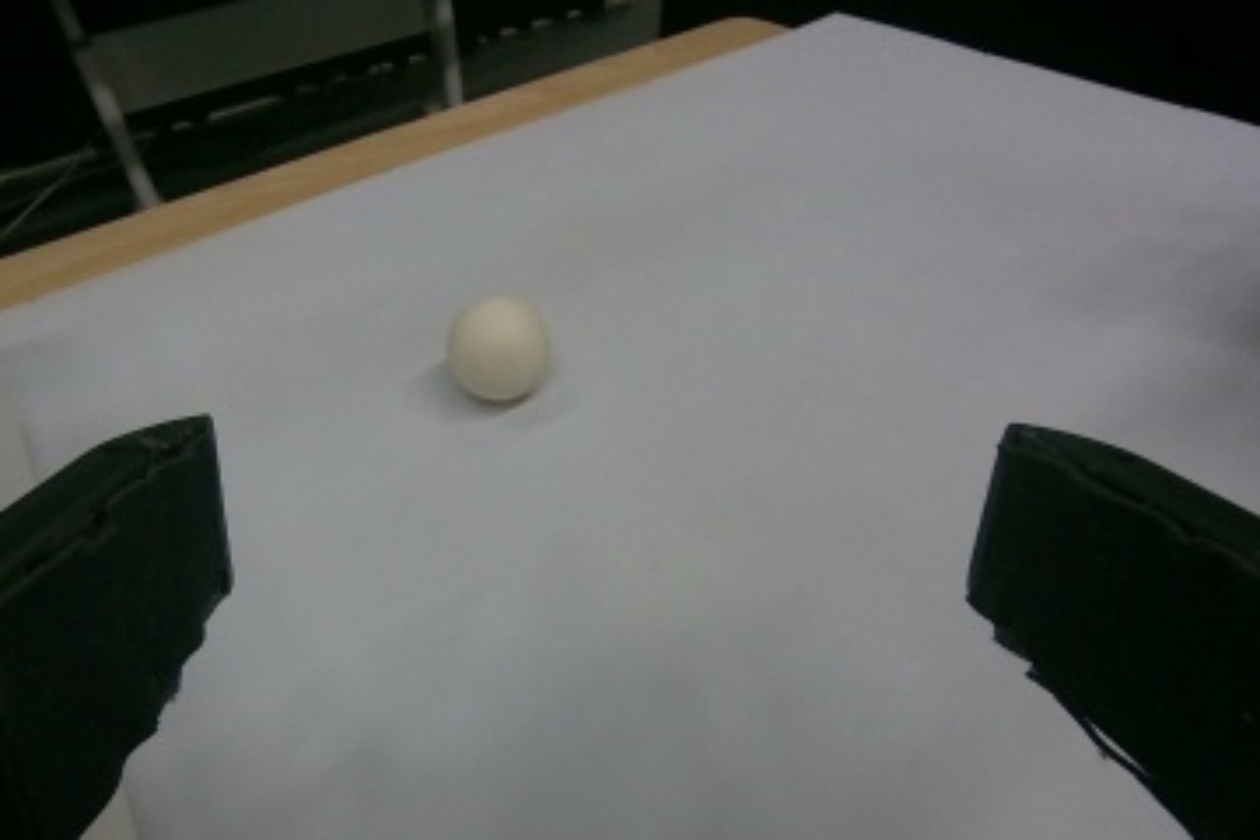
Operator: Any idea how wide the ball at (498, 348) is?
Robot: around 1.5 inches
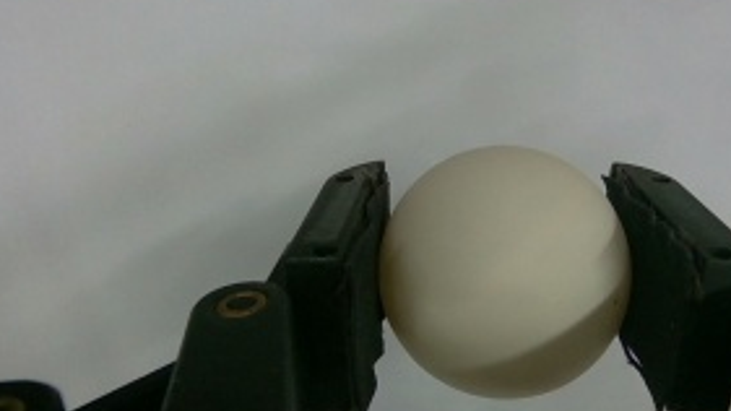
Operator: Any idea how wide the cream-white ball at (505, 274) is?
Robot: around 1.6 inches
